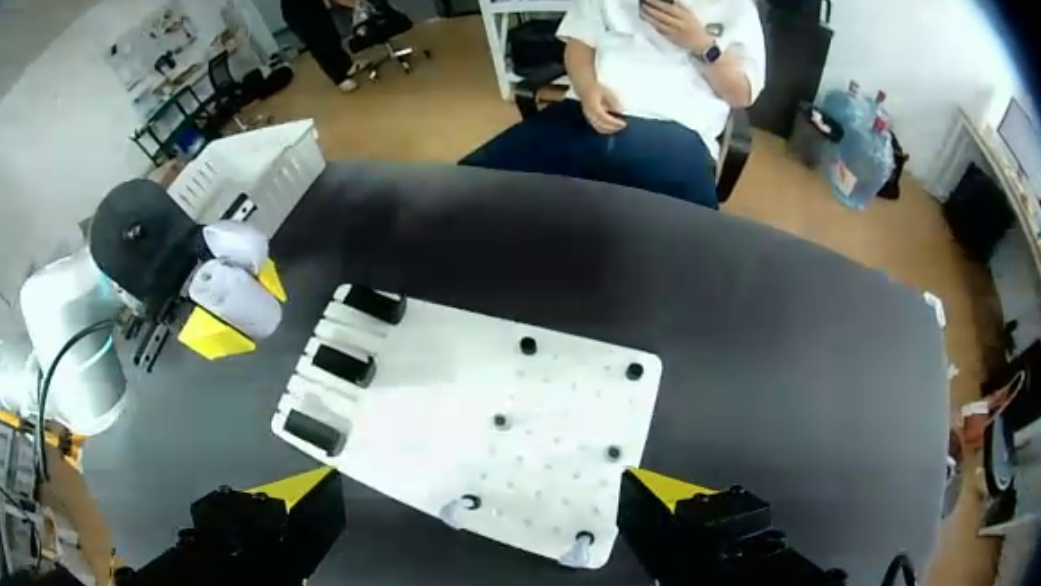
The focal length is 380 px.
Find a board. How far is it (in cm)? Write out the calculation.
Location: (479, 410)
Opposite edges: (433, 514), (494, 318)
Apparent span = sqrt((494 - 433)^2 + (514 - 318)^2) = 205 px
True span ≈ 15.6 cm
Distance = focal length * true span / apparent span = 380 * 15.6 / 205 = 28.9 cm
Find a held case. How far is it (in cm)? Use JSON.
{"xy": [236, 297], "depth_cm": 13.4}
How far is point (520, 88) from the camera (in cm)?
81.2
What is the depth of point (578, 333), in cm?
29.1
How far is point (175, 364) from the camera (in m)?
0.37
